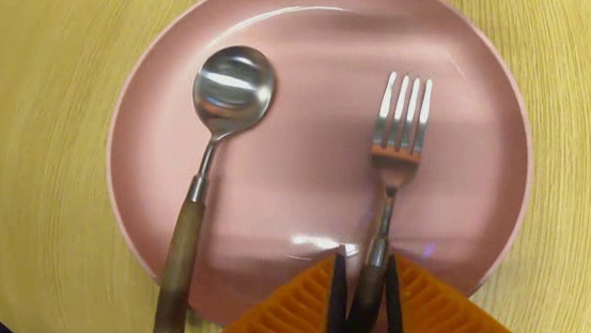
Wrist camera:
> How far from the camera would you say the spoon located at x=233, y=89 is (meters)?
0.183 meters
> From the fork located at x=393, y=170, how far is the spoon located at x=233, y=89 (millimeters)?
97 millimeters
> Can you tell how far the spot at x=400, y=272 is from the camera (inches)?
5.2 inches
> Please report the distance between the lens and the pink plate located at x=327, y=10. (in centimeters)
18.8 centimeters
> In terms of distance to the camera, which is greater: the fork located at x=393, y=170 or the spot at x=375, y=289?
The fork located at x=393, y=170
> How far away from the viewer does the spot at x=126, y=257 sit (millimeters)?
195 millimeters
